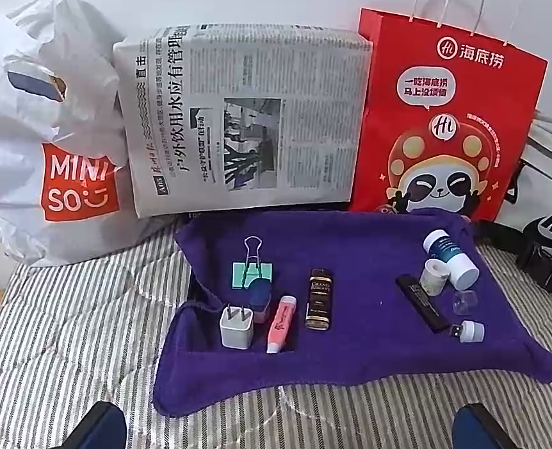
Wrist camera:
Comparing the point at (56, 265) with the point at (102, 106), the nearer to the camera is the point at (102, 106).
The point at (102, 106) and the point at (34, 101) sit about 2.7 inches from each other.
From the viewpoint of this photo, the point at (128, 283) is 16.5 inches away.
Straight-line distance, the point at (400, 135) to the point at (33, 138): 15.8 inches.
